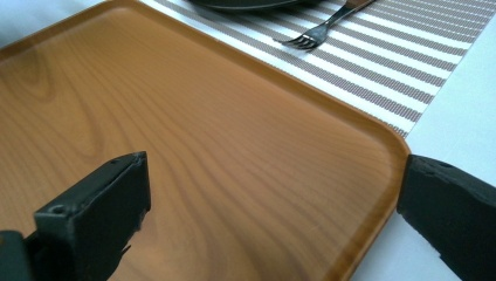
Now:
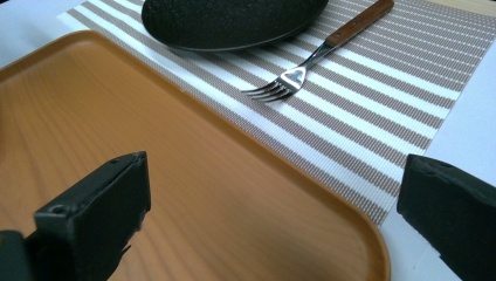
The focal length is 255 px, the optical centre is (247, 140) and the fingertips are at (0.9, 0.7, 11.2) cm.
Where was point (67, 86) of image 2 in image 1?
[107, 43]
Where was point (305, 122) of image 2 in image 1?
[329, 67]
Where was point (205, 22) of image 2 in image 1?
out of view
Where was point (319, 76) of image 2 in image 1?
[340, 33]
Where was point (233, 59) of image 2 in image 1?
[259, 21]
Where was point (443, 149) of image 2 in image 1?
[458, 88]
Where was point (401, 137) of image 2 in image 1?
[418, 78]
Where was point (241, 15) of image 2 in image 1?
out of view
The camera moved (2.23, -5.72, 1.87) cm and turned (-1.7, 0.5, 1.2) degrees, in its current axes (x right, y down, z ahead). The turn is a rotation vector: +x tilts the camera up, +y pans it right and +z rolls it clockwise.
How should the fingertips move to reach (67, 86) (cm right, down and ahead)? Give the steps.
In image 1: (107, 43)
Lens distortion: small
Corrected for the turn = (107, 43) rotated by (1.7, -0.5, -1.2) degrees = (100, 37)
Shift in y = 37 - 86 = -49 px
Pixels from centre = 37 - 140 = -103 px
Depth = (focal length · move down - pixels from centre · move ahead) / shift = (255 · (-5.72) - (-103) · 1.87) / (-49) = (-1458.6 - (-192.61)) / (-49) = -1265.99 / (-49) = 25.8 cm
Right of the camera ≈ -18.4 cm
Down from the camera ≈ -5.6 cm
Offset = (right, down, depth) - fingertips = (-18.4, -5.6, 25.8) - (0.9, 0.7, 11.2) = (-19.3, -6.3, 14.6) cm
If I closed now, would that point be between the fingertips? no
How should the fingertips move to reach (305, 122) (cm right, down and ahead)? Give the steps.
In image 1: (329, 67)
Lens distortion: small
Corrected for the turn = (329, 67) rotated by (1.7, -0.5, -1.2) degrees = (326, 57)
Shift in y = 57 - 122 = -65 px
Pixels from centre = 57 - 140 = -83 px
Depth = (focal length · move down - pixels from centre · move ahead) / shift = (255 · (-5.72) - (-83) · 1.87) / (-65) = (-1458.6 - (-155.21)) / (-65) = -1303.39 / (-65) = 20.1 cm
Right of the camera = (x - centre x) · depth / focal length = (305 - 247) · 20.1 / 255 = 4.6 cm
Down from the camera = (y - centre y) · depth / focal length = (122 - 140) · 20.1 / 255 = -1.4 cm
Offset = (right, down, depth) - fingertips = (4.6, -1.4, 20.1) - (0.9, 0.7, 11.2) = (3.7, -2.1, 8.9) cm
If I closed now, would that point be between the fingertips? no
